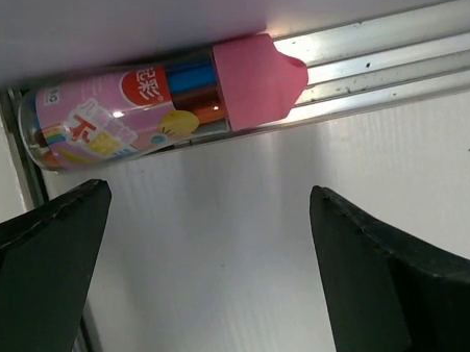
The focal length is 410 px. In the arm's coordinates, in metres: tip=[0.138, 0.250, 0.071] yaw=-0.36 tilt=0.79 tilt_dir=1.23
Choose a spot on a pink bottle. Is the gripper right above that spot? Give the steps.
Pink bottle: at (236, 85)
Spot straight below the gripper: (214, 169)
Gap right in the picture: about 0.011 m
Gap up in the picture: about 0.041 m
Picture right, in the arm's axes = (cos(yaw), sin(yaw)) = (cos(-0.36), sin(-0.36)) = (0.936, -0.352)
Picture up, in the arm's axes = (-sin(yaw), cos(yaw)) = (0.352, 0.936)
Move = gap right * picture right + gap up * picture up = 0.011 * (0.936, -0.352) + 0.041 * (0.352, 0.936) = (0.025, 0.035) m
Goal = tip + move = (0.138, 0.250) + (0.025, 0.035) = (0.163, 0.285) m
Length of the move = sqrt(0.025^2 + 0.035^2) = 0.043 m
Lined up (within 0.02 m)? 0.043 >= 0.02, so no
